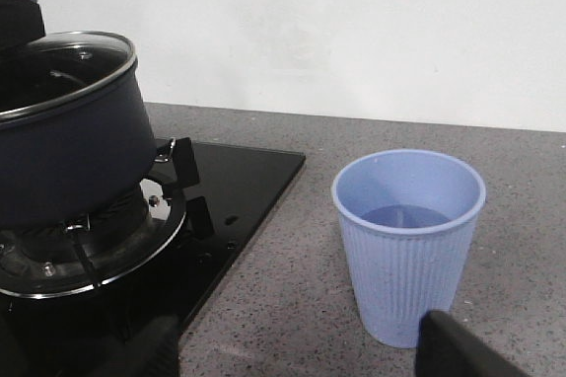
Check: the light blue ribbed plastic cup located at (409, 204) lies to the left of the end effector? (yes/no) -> no
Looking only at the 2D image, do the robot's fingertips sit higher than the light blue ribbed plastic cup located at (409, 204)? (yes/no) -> no
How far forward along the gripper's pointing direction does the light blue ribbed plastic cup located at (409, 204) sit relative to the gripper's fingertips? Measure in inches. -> approximately 7.7 inches
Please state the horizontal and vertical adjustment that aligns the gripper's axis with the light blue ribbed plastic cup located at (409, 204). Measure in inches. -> 2.8 inches to the right, 1.2 inches down
